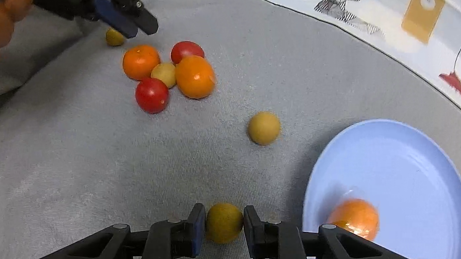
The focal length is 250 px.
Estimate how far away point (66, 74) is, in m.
0.25
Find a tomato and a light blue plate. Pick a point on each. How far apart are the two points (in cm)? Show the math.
Tomato: pixel (150, 91), depth ≈ 20.2 cm
Light blue plate: pixel (397, 168), depth ≈ 19.2 cm
Difference across the image ≈ 23.5 cm
Depth difference = 20.2 − 19.2 = 1.0 cm
Distance = √(difference across the image² + depth difference²) = √(23.5² + 1.0²) = 23.5 cm
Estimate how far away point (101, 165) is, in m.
0.19
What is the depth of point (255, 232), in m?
0.10
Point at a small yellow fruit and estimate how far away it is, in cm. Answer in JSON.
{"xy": [224, 221], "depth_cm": 13.1}
